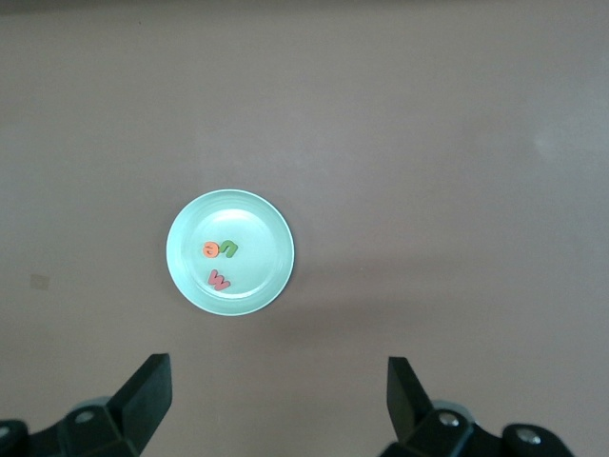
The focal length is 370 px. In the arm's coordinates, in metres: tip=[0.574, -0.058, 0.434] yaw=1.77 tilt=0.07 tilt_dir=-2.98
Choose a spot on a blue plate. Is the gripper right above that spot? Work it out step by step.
Blue plate: at (229, 240)
Going straight down, the gripper lands at: (297, 255)
Error right in the picture ≈ -0.107 m
Error up in the picture ≈ 0.027 m
Picture right, in the arm's axes = (cos(yaw), sin(yaw)) = (cos(1.77), sin(1.77)) = (-0.198, 0.980)
Picture up, in the arm's axes = (-sin(yaw), cos(yaw)) = (-0.980, -0.198)
Move = error right × picture right + error up × picture up = -0.107 × (-0.198, 0.980) + 0.027 × (-0.980, -0.198) = (-0.005, -0.110) m
Target = tip + move = (0.574, -0.058) + (-0.005, -0.110) = (0.569, -0.168) m
Distance to move = √((-0.005)² + (-0.110)²) = 0.110 m
Lined up (within 0.02 m)? 0.110 ≥ 0.02, so no
